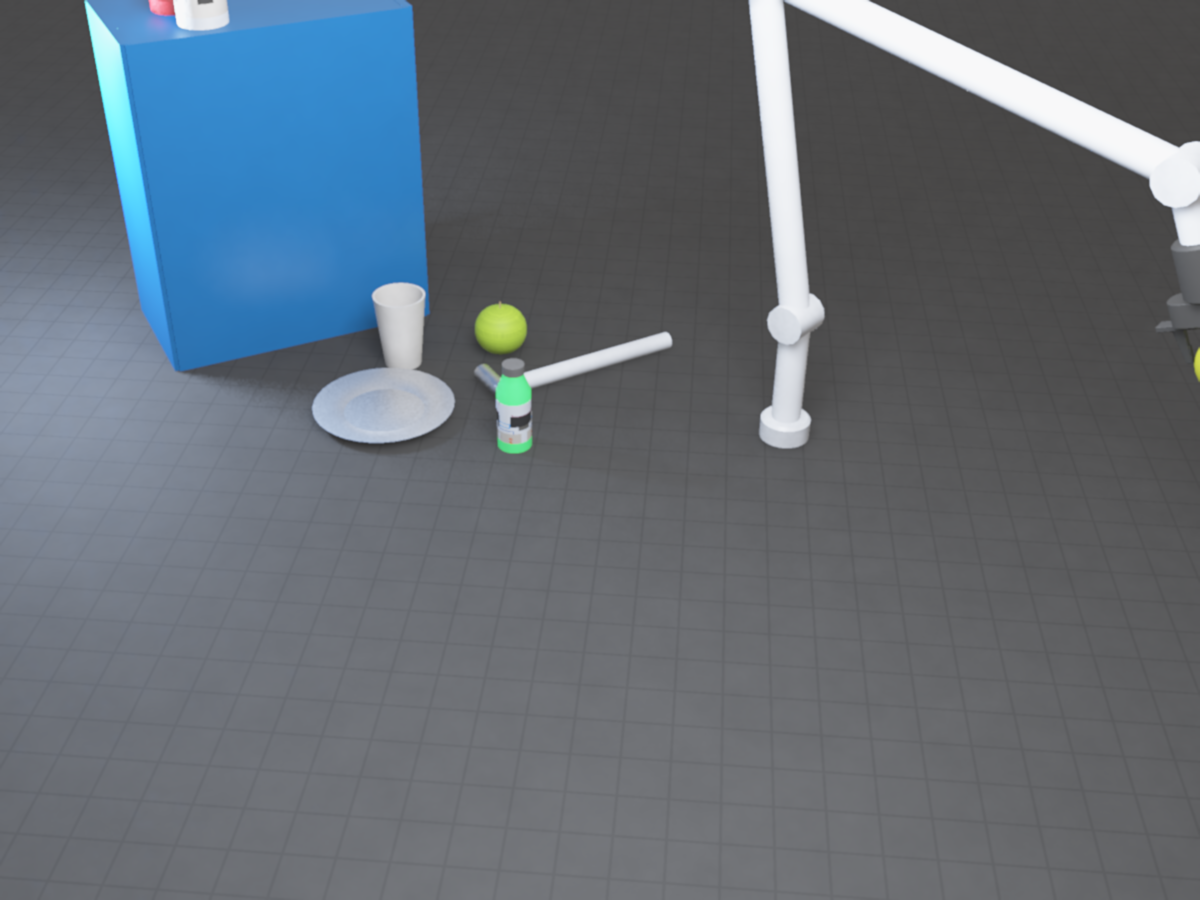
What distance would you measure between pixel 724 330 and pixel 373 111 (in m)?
0.633

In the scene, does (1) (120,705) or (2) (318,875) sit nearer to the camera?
(2) (318,875)

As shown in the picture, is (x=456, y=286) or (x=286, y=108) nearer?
(x=286, y=108)

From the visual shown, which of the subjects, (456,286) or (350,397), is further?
(456,286)

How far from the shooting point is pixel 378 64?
204.3 cm

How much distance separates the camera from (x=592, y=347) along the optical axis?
7.279 feet

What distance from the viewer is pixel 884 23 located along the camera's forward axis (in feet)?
5.336

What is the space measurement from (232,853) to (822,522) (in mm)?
844

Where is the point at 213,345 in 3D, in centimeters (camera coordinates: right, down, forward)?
(-57.6, -15.6, 214.4)

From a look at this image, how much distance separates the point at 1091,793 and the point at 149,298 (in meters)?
1.504

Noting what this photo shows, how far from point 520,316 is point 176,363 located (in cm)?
51.4

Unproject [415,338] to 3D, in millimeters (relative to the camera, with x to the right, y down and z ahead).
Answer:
(-272, -165, 2125)

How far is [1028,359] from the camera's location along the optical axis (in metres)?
2.209

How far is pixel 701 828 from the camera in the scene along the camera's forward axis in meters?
1.426

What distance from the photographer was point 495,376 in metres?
2.091

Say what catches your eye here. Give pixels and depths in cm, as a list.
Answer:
- bottle (513, 408): 193.3 cm
- hammer (580, 363): 213.3 cm

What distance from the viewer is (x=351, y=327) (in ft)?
7.350

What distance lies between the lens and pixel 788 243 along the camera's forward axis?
184.7 cm
